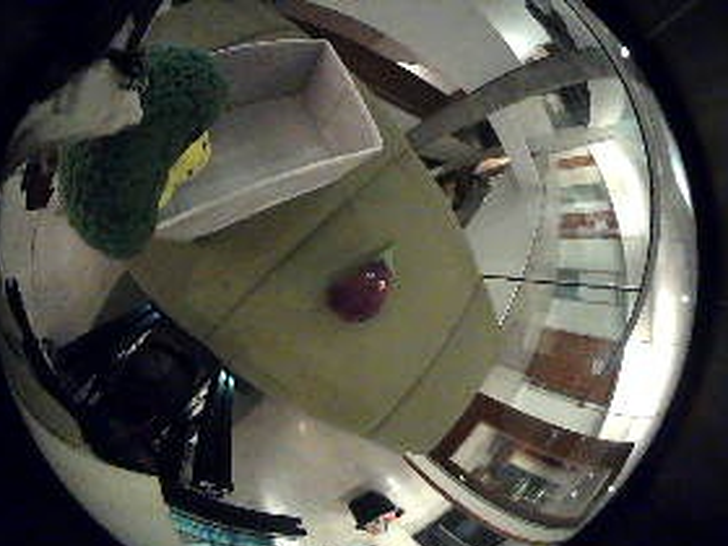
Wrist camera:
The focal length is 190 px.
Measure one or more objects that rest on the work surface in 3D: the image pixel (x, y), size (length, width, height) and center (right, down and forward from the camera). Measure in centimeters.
- purple onion: [360, 295]; [18.2, 8.3, 10.1]; [0.5, 1.5, 40.1] cm

